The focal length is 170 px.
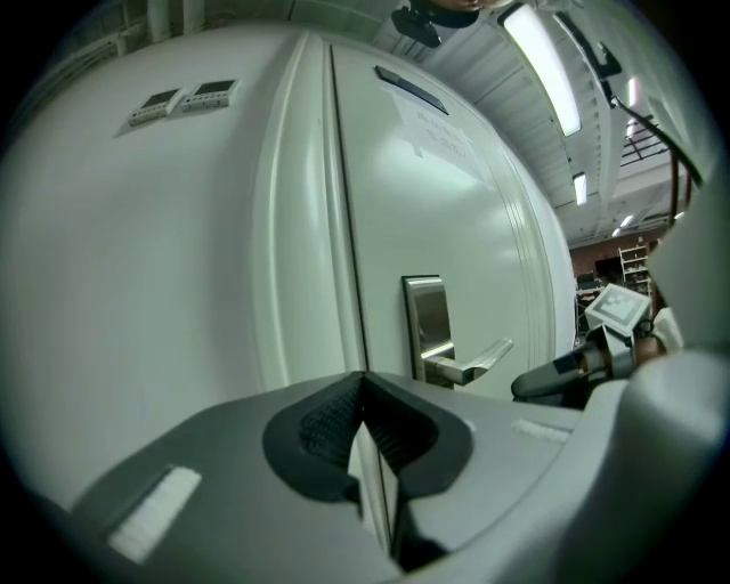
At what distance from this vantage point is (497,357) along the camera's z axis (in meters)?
0.185

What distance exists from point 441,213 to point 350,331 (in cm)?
24.8

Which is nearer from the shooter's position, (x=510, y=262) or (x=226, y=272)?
(x=226, y=272)

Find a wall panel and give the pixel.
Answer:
[181,98]

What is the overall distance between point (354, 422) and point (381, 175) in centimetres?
28.7

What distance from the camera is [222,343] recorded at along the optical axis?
124 millimetres

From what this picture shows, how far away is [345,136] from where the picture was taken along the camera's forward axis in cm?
20.8

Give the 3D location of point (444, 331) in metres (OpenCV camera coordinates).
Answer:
(0.110, 0.055, 0.221)

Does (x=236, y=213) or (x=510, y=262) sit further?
(x=510, y=262)

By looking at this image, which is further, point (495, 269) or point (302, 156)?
point (495, 269)

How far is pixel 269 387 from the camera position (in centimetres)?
12.5

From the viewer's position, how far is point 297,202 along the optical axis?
0.157m

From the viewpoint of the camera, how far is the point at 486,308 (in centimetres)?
29.6

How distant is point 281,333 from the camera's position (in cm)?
13.4

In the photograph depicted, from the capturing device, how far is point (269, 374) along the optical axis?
12.5cm

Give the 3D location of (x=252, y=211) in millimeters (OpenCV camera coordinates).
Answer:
(-101, -72, 132)

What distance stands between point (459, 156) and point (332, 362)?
53.9 centimetres

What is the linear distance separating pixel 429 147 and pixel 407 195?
187 mm
